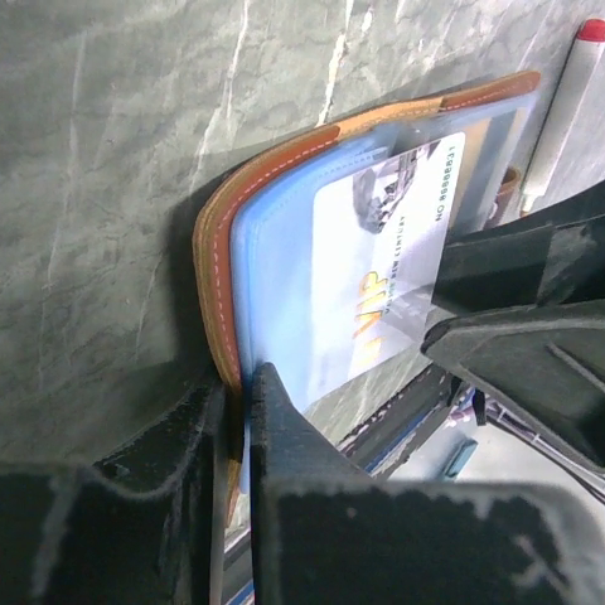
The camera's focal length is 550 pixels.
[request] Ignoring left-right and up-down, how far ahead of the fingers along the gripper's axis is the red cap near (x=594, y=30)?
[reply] Looks like 6.9 in.
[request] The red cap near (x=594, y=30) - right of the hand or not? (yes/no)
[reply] Yes
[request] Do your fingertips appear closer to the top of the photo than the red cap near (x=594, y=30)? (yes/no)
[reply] No.
